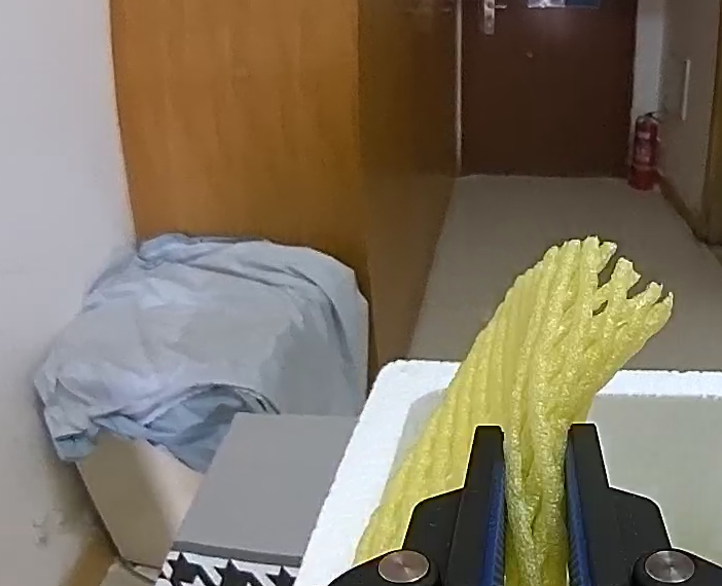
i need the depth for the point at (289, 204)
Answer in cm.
Somewhere near 138.4cm.
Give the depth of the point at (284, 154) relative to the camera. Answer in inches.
Approximately 52.6in.
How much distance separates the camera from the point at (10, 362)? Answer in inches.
41.6in.
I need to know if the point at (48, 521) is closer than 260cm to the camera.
Yep.
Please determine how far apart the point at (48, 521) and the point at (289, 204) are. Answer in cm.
The distance is about 85.3cm.
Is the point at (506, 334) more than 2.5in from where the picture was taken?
Yep.
